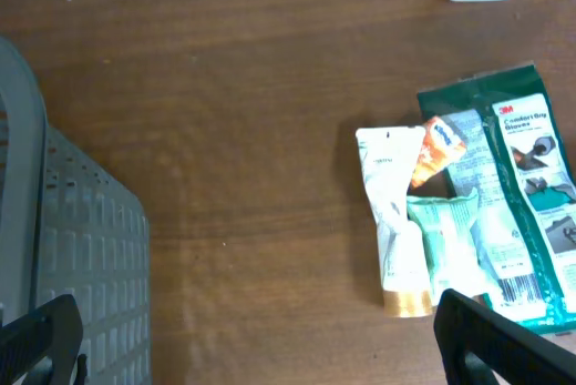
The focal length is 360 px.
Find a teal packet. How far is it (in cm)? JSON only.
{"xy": [541, 247], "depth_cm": 38.7}
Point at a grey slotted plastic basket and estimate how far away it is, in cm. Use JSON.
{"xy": [27, 225], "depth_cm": 16.6}
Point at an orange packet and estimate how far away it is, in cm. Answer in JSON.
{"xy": [442, 145], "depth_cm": 41.0}
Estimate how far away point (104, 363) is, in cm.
28.0
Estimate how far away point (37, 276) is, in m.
0.168
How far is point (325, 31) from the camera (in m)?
0.488
